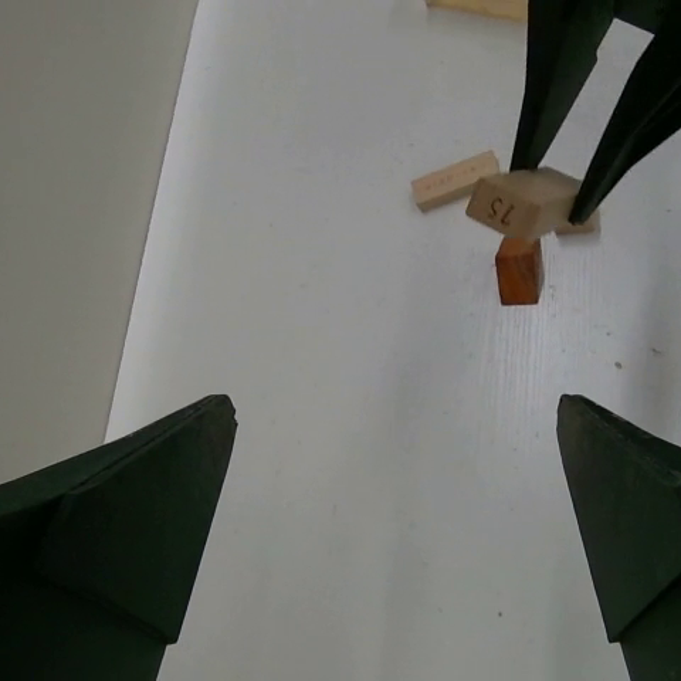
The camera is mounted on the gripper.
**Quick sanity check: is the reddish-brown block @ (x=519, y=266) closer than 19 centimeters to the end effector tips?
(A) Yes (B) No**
B

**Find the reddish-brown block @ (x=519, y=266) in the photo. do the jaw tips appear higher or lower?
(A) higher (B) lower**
B

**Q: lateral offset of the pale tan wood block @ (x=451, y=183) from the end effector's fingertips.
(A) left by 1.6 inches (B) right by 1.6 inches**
B

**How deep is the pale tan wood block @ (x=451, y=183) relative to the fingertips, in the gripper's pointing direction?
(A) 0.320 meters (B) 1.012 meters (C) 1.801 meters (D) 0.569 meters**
A

